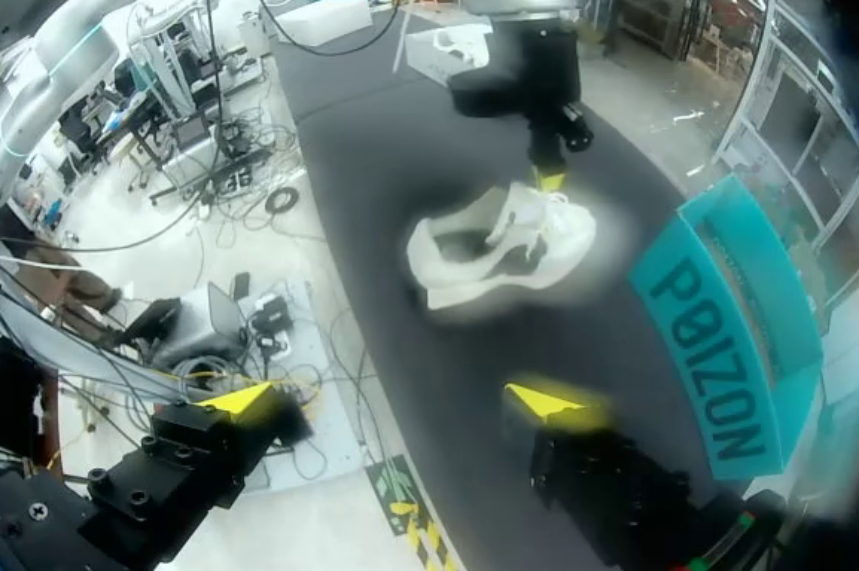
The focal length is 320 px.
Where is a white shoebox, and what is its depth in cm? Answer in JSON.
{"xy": [325, 20], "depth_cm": 94.4}
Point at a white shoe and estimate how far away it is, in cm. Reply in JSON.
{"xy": [524, 235], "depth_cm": 34.3}
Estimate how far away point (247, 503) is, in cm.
88.3
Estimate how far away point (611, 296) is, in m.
0.382
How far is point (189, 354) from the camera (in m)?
0.966
